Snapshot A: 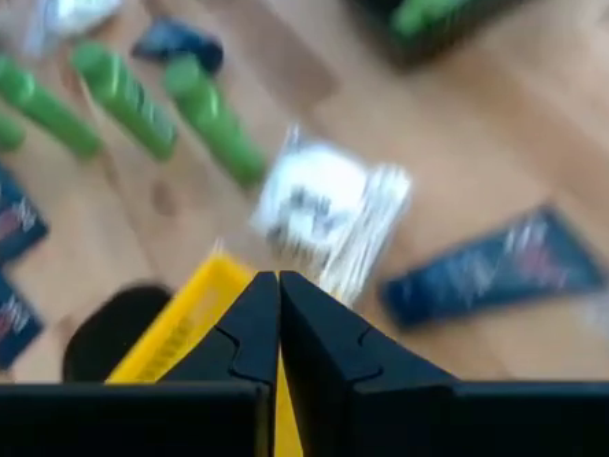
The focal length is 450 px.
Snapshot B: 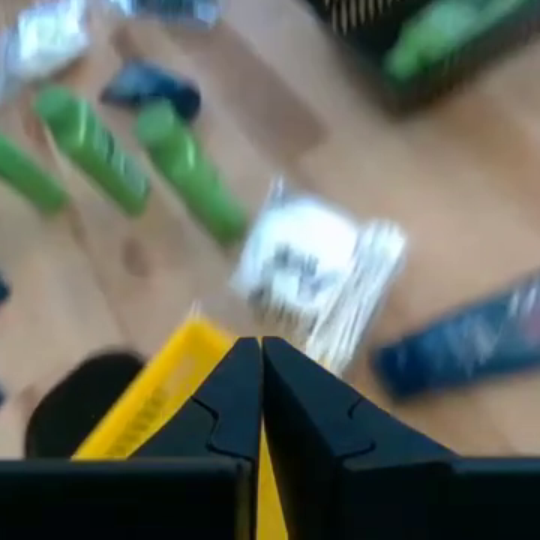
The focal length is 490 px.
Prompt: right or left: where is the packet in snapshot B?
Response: right

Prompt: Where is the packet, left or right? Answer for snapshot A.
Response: right

